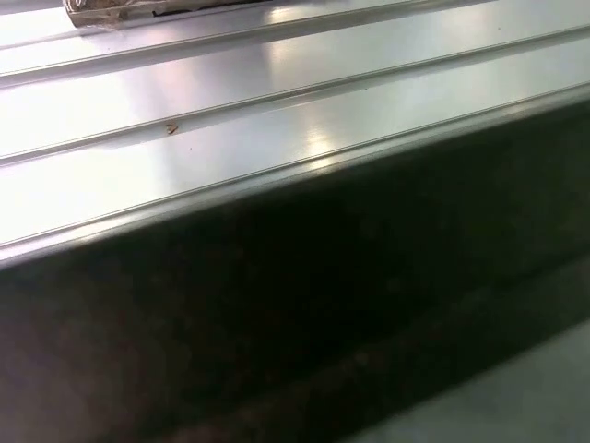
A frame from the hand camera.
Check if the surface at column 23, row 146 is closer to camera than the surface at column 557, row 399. yes
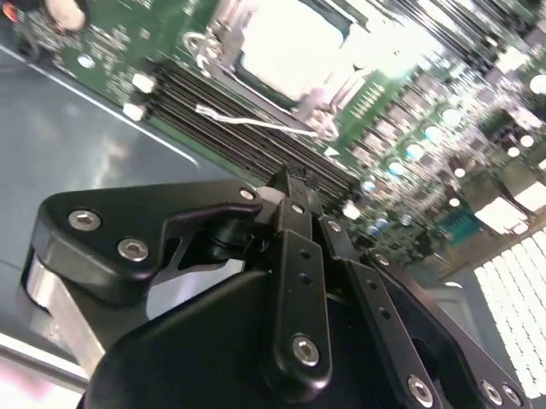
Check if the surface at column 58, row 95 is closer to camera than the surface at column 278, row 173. no
